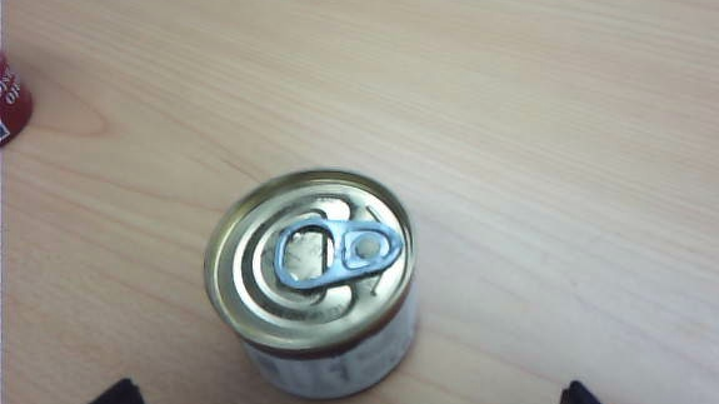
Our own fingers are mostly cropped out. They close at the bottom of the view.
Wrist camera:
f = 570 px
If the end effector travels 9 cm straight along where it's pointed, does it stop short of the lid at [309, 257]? No.
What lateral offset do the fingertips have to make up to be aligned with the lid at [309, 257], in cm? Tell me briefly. About 1.7 cm to the left.
